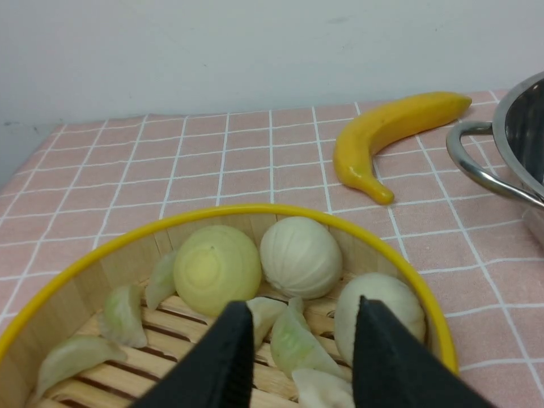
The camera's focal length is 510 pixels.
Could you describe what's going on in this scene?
A round container with a yellow rim and a slatted base sits on a checked cloth, holding several pale green and whitish pieces that look like food. A yellow banana-shaped item and part of a shiny metal container lie behind it. Two dark gripper fingers reach in from the bottom of the view.
Next, the distance between the steamer located at [98, 272] and the point at [505, 22]. [mm] Reply in plain English.
distance from the steamer located at [98, 272] to the point at [505, 22] is roughly 448 mm
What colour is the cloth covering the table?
It is a pale pinkish-brown with white grid lines.
Find the depth of the steamer located at [98, 272]. [mm] Reply in plain English.
The camera is separated from the steamer located at [98, 272] by 316 mm.
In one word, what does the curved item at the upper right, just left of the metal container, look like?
Banana
